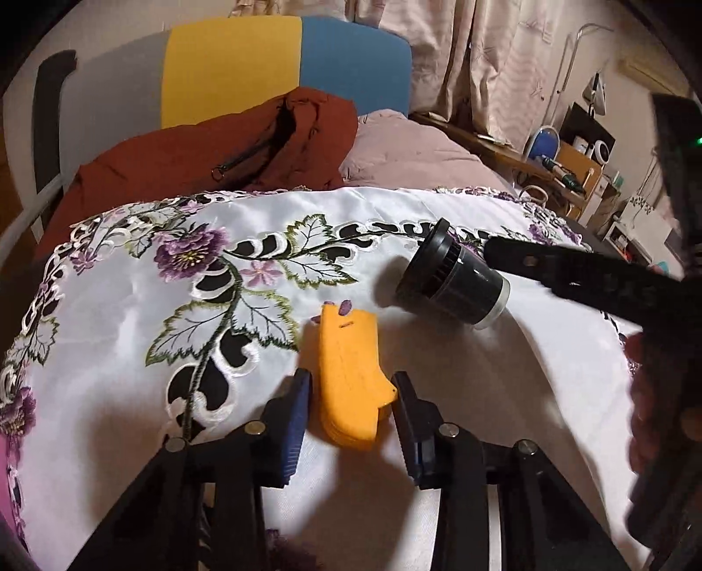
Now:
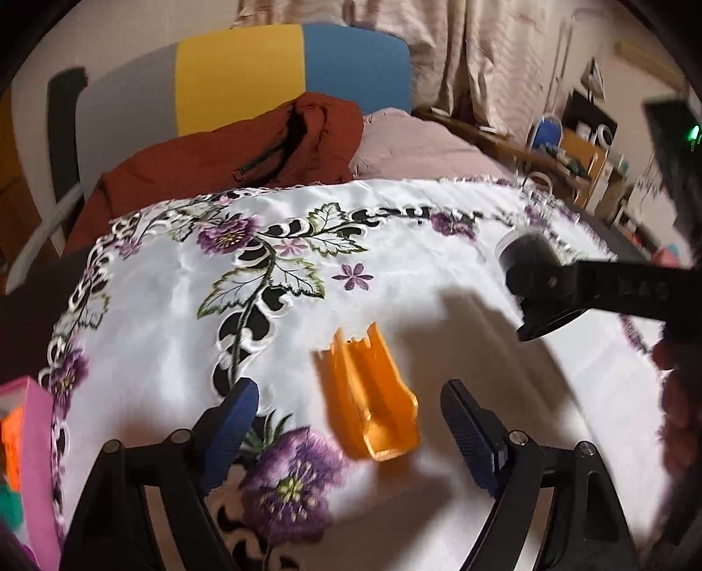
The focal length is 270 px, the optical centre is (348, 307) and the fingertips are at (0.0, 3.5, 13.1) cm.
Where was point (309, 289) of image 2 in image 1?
[281, 336]
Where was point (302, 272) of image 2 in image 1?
[273, 311]
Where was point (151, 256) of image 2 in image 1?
[103, 276]
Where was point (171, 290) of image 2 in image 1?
[117, 327]
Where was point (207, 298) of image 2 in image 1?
[156, 340]
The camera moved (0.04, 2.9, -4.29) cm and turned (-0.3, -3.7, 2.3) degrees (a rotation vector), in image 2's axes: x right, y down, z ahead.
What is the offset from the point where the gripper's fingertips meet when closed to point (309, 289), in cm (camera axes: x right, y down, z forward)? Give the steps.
Match in image 1: (281, 336)
Lens distortion: small
Without the rotation = (281, 336) rotated by (0.3, 3.7, -2.3) degrees = (300, 336)
Parallax in y = 336 - 289 = 47 px
Pixels from centre = 336 - 307 = 29 px
Depth = (focal length * move down - pixels from centre * move ahead) / parallax = (270 * 2.9 - 29 * (-4.29)) / 47 = (783 - (-124.41)) / 47 = 907.41 / 47 = 19.3 cm
Right of the camera = (x - centre x) * depth / focal length = (309 - 348) * 19.3 / 270 = -2.8 cm
Down from the camera = (y - centre y) * depth / focal length = (289 - 307) * 19.3 / 270 = -1.3 cm
Offset = (right, down, depth) - fingertips = (-2.8, -1.3, 19.3) - (0.0, 3.5, 13.1) = (-2.8, -4.8, 6.2) cm
Between the fingers? no
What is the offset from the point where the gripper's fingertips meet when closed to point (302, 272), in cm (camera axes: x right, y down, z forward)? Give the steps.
Match in image 1: (273, 311)
Lens distortion: small
Without the rotation = (273, 311) rotated by (0.3, 3.7, -2.3) degrees = (292, 312)
Parallax in y = 312 - 272 = 40 px
Pixels from centre = 312 - 307 = 5 px
Depth = (focal length * move down - pixels from centre * move ahead) / parallax = (270 * 2.9 - 5 * (-4.29)) / 40 = (783 - (-21.45)) / 40 = 804.45 / 40 = 20.1 cm
Right of the camera = (x - centre x) * depth / focal length = (302 - 348) * 20.1 / 270 = -3.4 cm
Down from the camera = (y - centre y) * depth / focal length = (272 - 307) * 20.1 / 270 = -2.6 cm
Offset = (right, down, depth) - fingertips = (-3.4, -2.6, 20.1) - (0.0, 3.5, 13.1) = (-3.4, -6.1, 7.0) cm
Between the fingers? no
